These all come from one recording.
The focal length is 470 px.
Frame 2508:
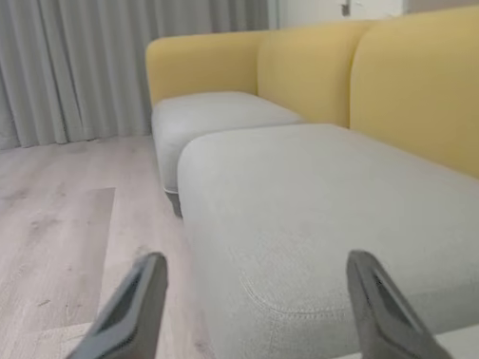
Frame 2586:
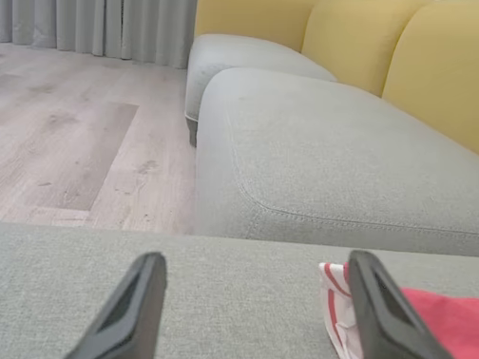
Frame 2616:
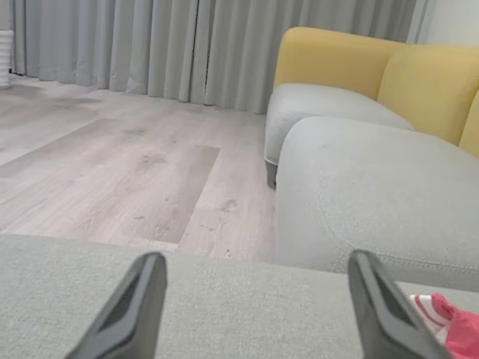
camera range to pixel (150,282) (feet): 0.3
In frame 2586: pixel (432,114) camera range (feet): 4.1
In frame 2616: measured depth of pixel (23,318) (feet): 1.0
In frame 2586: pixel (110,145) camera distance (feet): 5.6
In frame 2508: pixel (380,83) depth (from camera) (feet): 4.5
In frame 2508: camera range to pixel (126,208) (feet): 6.4
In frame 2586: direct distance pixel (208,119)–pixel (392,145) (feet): 1.6
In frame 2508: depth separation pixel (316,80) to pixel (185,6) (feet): 5.2
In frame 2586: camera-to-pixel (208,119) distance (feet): 3.8
